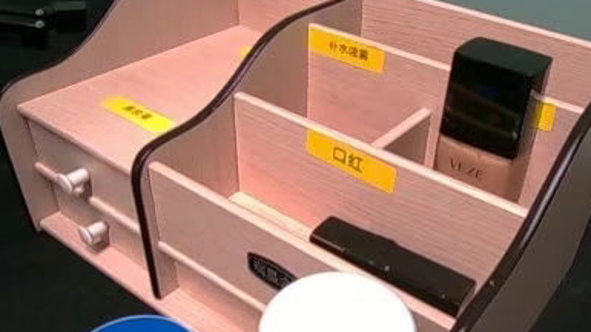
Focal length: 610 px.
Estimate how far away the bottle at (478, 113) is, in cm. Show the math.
Actual size: about 4.0 cm
Edges: (444, 106), (534, 127)
Apparent size = sqrt((534 - 444)^2 + (127 - 106)^2) = 92 px
Distance = focal length * actual size / apparent size = 610 * 4.0 / 92 = 26.5 cm
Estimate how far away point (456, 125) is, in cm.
27.0
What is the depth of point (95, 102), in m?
0.334
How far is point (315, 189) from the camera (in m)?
0.298
